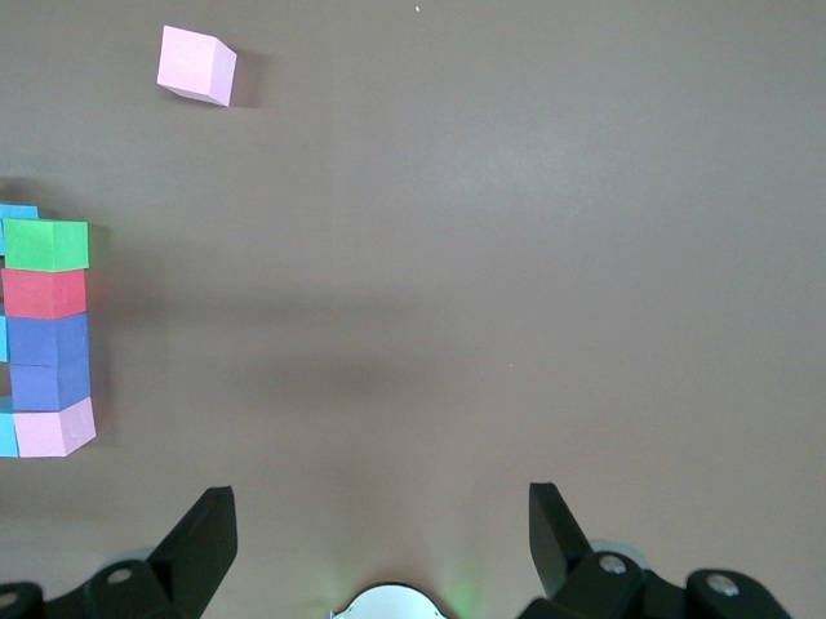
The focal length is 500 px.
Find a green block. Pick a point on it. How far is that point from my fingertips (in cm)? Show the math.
Where the fingertips would meet: pixel (383, 493), depth ~ 16.4 cm
Green block: pixel (49, 245), depth ~ 58.6 cm
Ahead = object depth - fingertip depth = 58.6 - 16.4 = 42.2 cm
Right of the fingertips ~ -42.3 cm
Down from the fingertips ~ -13.8 cm
Straight-line distance = sqrt(ahead**2 + right**2 + down**2) = sqrt(42.2**2 + (-42.3)**2 + (-13.8)**2) = 61.3 cm
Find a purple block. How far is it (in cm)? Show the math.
Location: (39, 341)
Edge pixels: (47, 320), (50, 365)
Size in the image = sqrt((50 - 47)**2 + (365 - 320)**2) = 45 px
Physical size ~ 5.8 cm
Depth = focal length * physical size / size in the image = 500 * 5.8 / 45 = 64.4 cm
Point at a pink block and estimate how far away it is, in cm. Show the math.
Location: (196, 67)
Edge pixels: (188, 97), (203, 35)
Size in the image = sqrt((203 - 188)**2 + (97 - 35)**2) = 64 px
Physical size ~ 6.9 cm
Depth = focal length * physical size / size in the image = 500 * 6.9 / 64 = 53.9 cm
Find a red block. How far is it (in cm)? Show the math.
Location: (35, 293)
Edge pixels: (43, 317), (44, 272)
Size in the image = sqrt((44 - 43)**2 + (317 - 272)**2) = 45 px
Physical size ~ 5.6 cm
Depth = focal length * physical size / size in the image = 500 * 5.6 / 45 = 62.2 cm
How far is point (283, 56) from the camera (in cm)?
60.2
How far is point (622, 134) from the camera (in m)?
0.60
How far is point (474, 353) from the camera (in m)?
0.66
